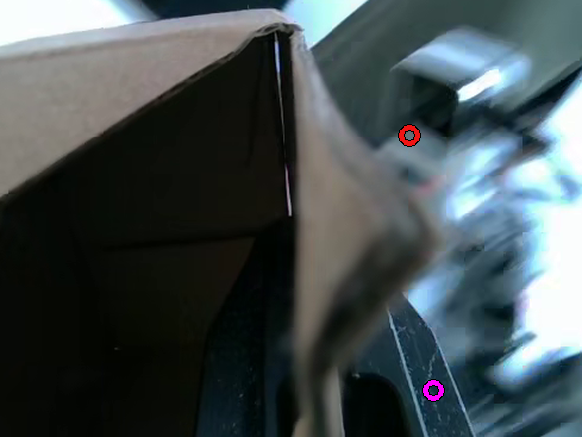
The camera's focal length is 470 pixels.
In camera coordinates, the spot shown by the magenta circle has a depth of 2.5 in.
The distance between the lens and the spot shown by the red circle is 9.0 in.
